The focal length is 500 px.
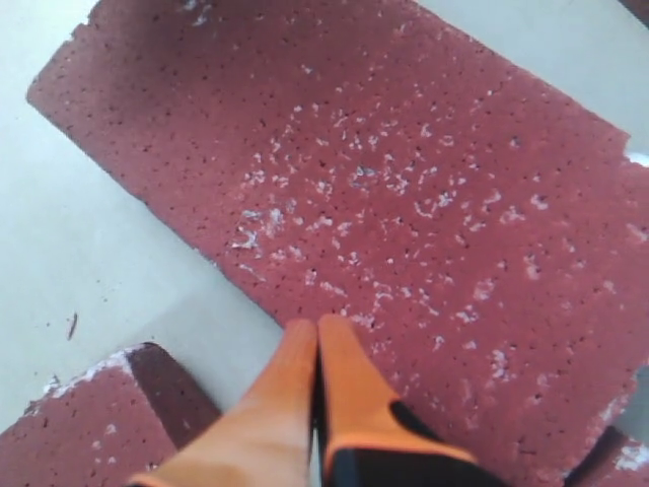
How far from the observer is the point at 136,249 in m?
0.237

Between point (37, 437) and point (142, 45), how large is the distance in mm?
150

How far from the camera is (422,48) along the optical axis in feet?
0.580

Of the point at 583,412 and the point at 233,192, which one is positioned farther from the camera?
the point at 233,192

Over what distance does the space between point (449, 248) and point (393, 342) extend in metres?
0.036

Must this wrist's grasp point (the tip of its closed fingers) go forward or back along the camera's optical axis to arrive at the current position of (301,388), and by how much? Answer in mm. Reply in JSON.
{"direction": "back", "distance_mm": 36}

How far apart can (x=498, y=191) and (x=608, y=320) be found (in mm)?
51

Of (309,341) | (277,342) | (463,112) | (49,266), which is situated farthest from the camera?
(49,266)

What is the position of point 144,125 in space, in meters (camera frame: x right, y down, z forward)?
(-0.068, -0.037, 0.192)

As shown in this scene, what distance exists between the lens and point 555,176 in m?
0.163

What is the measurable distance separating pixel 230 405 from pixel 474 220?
13.1 cm

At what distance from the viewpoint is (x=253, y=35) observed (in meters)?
0.189

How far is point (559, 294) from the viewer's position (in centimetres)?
15.6

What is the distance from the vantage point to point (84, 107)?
19.9 centimetres

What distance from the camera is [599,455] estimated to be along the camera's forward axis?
0.490 ft

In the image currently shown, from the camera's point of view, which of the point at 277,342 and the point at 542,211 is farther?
the point at 277,342

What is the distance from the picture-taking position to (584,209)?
0.523 feet

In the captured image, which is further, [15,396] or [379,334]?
[15,396]

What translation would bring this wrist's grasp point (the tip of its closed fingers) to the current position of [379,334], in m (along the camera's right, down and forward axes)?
(0.019, 0.005, 0.043)

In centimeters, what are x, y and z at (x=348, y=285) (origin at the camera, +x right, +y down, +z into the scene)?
(0.8, 2.1, 16.7)

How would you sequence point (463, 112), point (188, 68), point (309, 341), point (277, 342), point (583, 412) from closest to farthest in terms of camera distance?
point (309, 341), point (583, 412), point (463, 112), point (188, 68), point (277, 342)

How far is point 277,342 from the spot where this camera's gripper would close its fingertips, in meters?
0.102

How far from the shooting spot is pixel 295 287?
0.558 ft

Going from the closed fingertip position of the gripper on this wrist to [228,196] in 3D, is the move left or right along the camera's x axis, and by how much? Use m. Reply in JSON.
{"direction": "left", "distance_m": 0.034}

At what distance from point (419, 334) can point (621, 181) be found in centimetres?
8.0

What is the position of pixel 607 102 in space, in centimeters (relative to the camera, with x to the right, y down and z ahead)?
(11.7, -4.9, 20.8)
